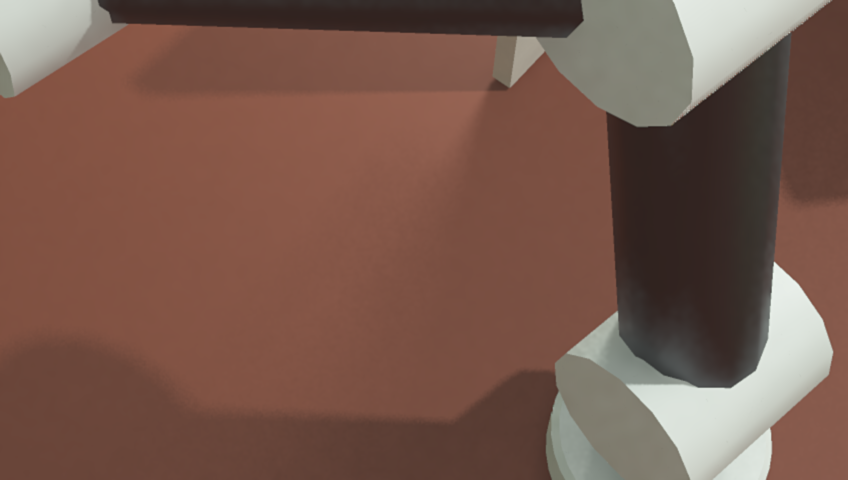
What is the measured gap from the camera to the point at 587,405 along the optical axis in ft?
2.374

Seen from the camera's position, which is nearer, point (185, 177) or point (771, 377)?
point (771, 377)

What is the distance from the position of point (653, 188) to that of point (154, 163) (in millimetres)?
421

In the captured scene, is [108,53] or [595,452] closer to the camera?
[595,452]

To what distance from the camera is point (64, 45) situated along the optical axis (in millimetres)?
551

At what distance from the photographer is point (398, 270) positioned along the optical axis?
2.889ft

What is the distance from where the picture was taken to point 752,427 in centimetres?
69.4

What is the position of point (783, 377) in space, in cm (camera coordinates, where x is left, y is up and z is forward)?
(-16.9, -6.5, 69.6)

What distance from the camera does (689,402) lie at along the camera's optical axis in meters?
0.673

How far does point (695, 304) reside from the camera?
0.627 metres

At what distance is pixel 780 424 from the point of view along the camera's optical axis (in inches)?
33.10

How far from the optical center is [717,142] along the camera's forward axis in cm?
55.0

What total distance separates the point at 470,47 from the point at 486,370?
228 millimetres

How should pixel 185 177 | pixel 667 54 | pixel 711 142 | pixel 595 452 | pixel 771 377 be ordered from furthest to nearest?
1. pixel 185 177
2. pixel 595 452
3. pixel 771 377
4. pixel 711 142
5. pixel 667 54

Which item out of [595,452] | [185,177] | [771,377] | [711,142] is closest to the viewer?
[711,142]

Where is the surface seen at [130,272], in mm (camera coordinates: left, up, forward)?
(174, -19, 875)

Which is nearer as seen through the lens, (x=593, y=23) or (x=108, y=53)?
(x=593, y=23)

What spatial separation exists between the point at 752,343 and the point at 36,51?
1.102ft

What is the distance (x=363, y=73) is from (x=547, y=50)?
1.356 ft

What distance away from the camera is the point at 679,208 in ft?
1.906

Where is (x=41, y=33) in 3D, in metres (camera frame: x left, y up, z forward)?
(0.139, 0.075, 0.539)

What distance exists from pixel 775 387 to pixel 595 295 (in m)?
0.196

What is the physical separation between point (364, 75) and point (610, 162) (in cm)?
37.4
